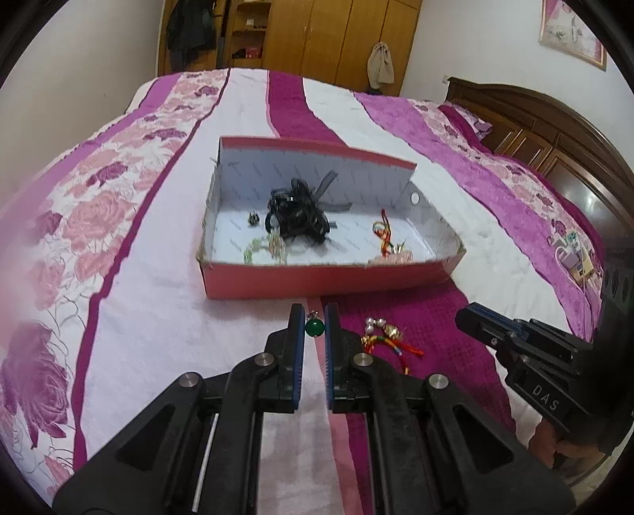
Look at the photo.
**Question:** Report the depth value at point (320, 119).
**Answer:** 30 inches

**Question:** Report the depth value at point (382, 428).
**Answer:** 2 inches

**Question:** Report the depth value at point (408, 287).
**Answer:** 9 inches

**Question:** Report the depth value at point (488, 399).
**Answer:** 6 inches

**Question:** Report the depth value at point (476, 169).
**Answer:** 28 inches

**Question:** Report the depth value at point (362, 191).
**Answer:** 13 inches

